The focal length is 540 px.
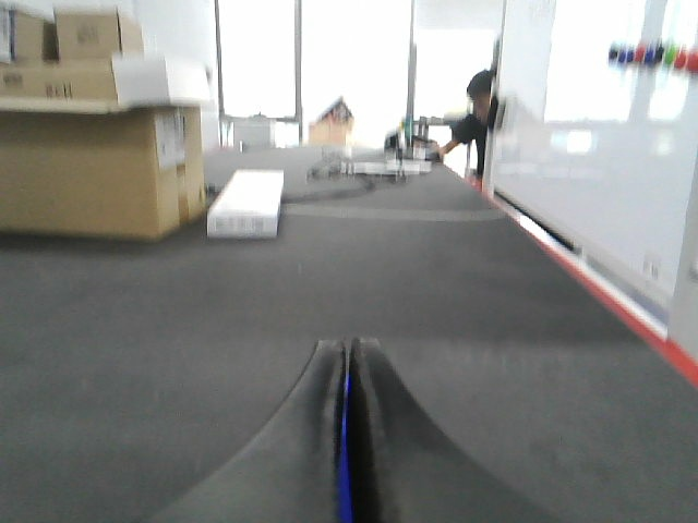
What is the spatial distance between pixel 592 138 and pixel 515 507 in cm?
101.5

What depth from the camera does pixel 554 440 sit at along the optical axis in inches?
18.00

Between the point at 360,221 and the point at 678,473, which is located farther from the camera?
the point at 360,221

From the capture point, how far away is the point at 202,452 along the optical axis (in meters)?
0.431

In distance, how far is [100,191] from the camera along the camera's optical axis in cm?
102.7

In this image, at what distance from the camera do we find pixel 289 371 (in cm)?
56.2

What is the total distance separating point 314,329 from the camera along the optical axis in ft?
2.180

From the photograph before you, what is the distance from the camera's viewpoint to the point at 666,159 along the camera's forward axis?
2.340ft

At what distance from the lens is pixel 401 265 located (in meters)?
0.934

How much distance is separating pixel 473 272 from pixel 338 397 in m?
0.830

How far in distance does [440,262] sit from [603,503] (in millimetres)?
594

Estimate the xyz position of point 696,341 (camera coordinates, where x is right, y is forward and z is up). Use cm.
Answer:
(41.2, 64.5, -11.6)

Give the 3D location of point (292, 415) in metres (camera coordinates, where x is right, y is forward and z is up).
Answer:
(-0.009, 0.092, -0.029)

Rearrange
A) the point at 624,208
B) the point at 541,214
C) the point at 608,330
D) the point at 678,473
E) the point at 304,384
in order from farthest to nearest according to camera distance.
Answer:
the point at 541,214, the point at 624,208, the point at 608,330, the point at 678,473, the point at 304,384

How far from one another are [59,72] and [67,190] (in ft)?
0.715

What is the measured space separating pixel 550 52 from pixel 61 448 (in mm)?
1199

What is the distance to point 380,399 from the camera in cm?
9.8

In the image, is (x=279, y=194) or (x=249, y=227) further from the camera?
(x=279, y=194)

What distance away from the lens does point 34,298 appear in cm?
74.1

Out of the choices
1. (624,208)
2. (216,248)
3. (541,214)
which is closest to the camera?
(624,208)

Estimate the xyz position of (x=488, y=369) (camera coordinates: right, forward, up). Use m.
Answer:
(0.149, 0.577, -0.134)

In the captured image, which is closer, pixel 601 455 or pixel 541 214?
pixel 601 455

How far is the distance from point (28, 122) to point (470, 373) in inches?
35.33
